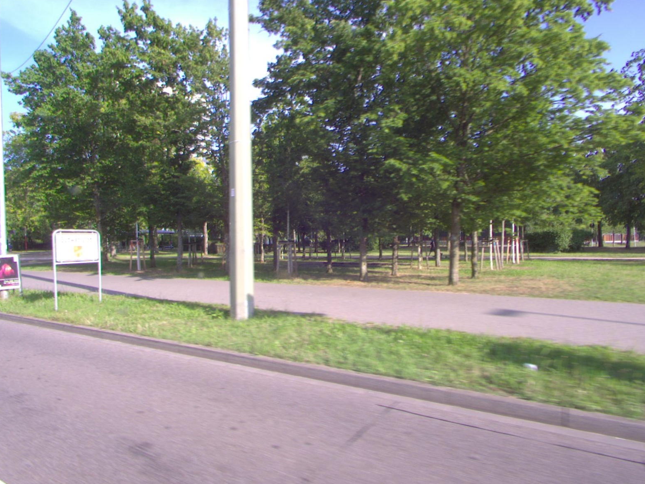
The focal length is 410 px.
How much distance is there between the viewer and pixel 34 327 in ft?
26.5

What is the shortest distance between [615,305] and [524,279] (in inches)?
236

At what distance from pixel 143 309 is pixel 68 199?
47.6 feet

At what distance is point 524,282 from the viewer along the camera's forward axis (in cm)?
1243

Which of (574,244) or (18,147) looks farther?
(574,244)

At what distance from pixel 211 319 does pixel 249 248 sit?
145 cm

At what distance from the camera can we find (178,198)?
17.2 m

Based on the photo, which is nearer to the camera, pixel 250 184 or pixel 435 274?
pixel 250 184

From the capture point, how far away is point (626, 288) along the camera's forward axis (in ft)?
33.6

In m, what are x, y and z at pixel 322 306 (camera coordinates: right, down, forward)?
(0.00, 1.30, 8.51)

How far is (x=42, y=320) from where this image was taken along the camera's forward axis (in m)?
8.27

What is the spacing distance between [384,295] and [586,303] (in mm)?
4164

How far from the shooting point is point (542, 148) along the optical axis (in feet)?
29.4

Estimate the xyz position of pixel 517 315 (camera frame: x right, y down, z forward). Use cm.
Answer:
(347, 126, 716)

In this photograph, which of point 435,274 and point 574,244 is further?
point 574,244

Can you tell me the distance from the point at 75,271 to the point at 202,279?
28.4 feet

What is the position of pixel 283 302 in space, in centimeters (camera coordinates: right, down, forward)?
(-89, 132, 922)

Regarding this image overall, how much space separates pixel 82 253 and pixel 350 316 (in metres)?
6.61

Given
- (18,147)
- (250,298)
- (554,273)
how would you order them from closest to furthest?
(250,298), (554,273), (18,147)

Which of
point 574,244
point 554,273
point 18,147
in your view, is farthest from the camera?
point 574,244

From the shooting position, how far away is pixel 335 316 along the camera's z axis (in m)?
7.51

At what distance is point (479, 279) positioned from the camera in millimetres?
13691

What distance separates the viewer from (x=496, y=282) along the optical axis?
12467 mm
